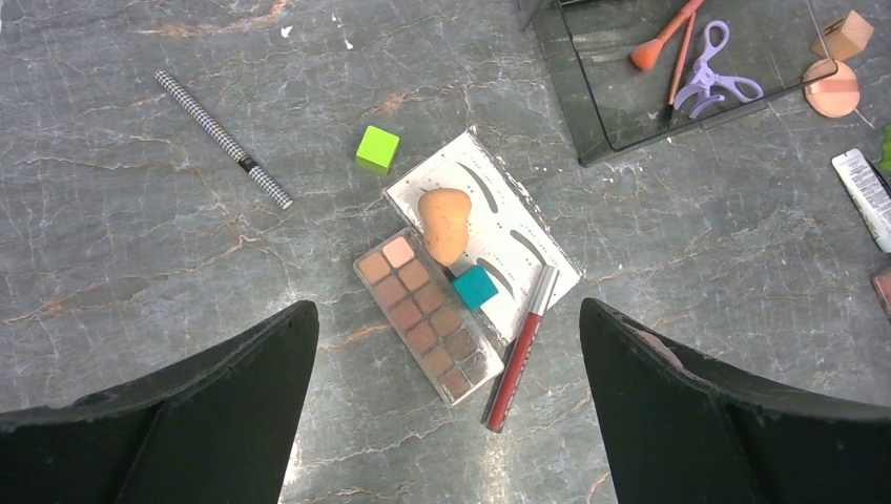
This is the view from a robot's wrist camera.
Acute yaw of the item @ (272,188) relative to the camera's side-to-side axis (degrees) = 45
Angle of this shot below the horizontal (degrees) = 77
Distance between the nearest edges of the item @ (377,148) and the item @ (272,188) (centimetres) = 5.3
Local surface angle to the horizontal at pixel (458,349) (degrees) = 4
